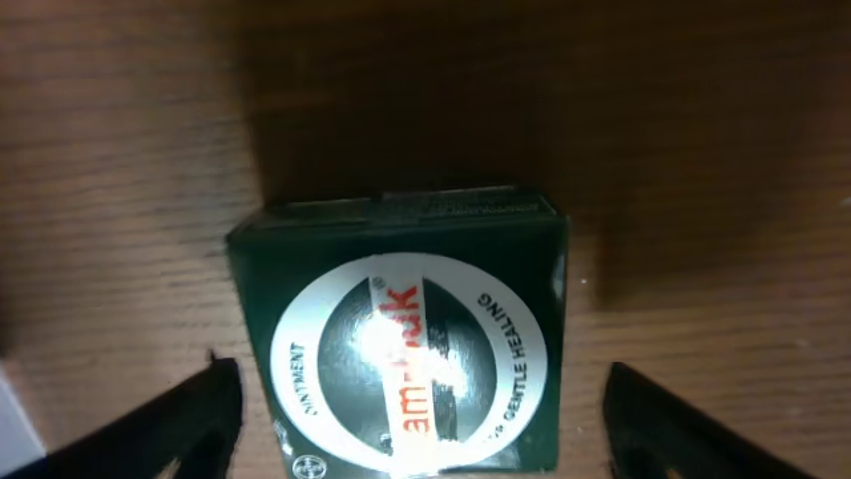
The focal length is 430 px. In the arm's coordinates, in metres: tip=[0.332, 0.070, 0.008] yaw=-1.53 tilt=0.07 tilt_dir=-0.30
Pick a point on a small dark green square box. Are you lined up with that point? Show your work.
Small dark green square box: at (399, 333)
Going straight down, the gripper lands at: (420, 396)
Gap right in the image ≈ -0.004 m
Gap up in the image ≈ 0.022 m
Image right, in the arm's axes = (cos(yaw), sin(yaw)) = (cos(-1.53), sin(-1.53)) = (0.041, -0.999)
Image up, in the arm's axes = (-sin(yaw), cos(yaw)) = (0.999, 0.041)
Move = gap right × image right + gap up × image up = -0.004 × (0.041, -0.999) + 0.022 × (0.999, 0.041) = (0.022, 0.005) m
New position = tip + move = (0.332, 0.070) + (0.022, 0.005) = (0.354, 0.075) m
Distance to move = √(0.022² + 0.005²) = 0.023 m
Lined up (within 0.02 m)? 0.023 ≥ 0.02, so no
